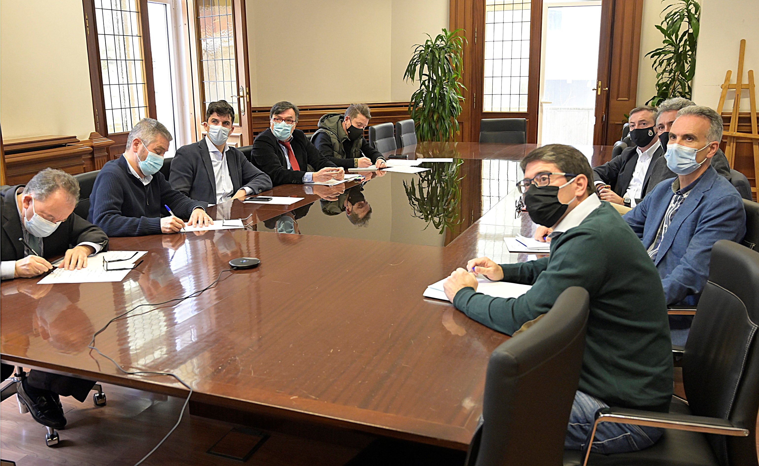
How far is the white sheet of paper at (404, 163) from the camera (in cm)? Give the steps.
Opposite edges: (386, 163), (421, 163)
Real size ≈ 29.8 cm
Size in the image = 421 - 386 = 35 px
Focal length ≈ 600 px
Depth = focal length * real size / size in the image = 600 * 29.8 / 35 = 510.9 cm
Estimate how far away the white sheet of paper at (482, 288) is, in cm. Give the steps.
Opposite edges: (426, 289), (529, 289)
Real size ≈ 32.0 cm
Size in the image = 529 - 426 = 103 px
Depth = focal length * real size / size in the image = 600 * 32.0 / 103 = 186.4 cm
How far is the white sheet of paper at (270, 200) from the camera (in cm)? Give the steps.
Opposite edges: (244, 199), (298, 201)
Real size ≈ 30.8 cm
Size in the image = sqrt((298 - 244)^2 + (201 - 199)^2) = 54 px
Depth = focal length * real size / size in the image = 600 * 30.8 / 54 = 342.2 cm
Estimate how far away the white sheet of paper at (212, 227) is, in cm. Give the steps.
Opposite edges: (180, 230), (243, 225)
Real size ≈ 29.8 cm
Size in the image = sqrt((243 - 180)^2 + (230 - 225)^2) = 63 px
Depth = focal length * real size / size in the image = 600 * 29.8 / 63 = 283.8 cm
